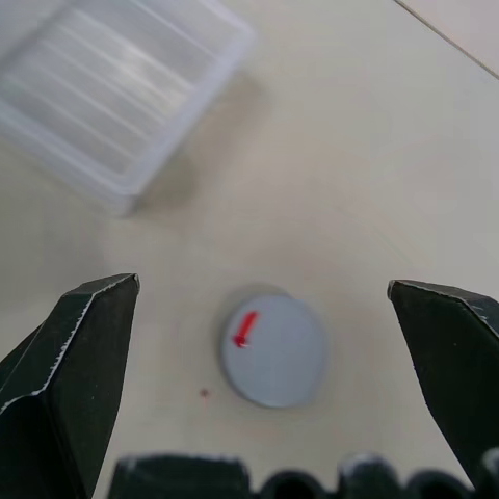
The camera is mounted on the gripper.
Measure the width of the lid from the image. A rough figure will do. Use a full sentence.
A grasp on the lid requires a jaw opening of about 47 millimetres.
